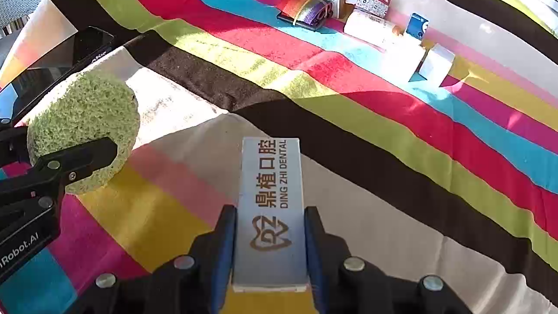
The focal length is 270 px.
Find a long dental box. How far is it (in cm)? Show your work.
Location: (271, 207)
Opposite edges: (238, 214), (303, 214)
Size in the image = 303 - 238 = 65 px
Physical size ≈ 2.7 cm
Distance from the camera = focal length · physical size / size in the image = 270 · 2.7 / 65 = 11.2 cm
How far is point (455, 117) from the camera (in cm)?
29.1
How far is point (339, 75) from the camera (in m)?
0.298
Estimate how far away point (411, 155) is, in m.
0.238
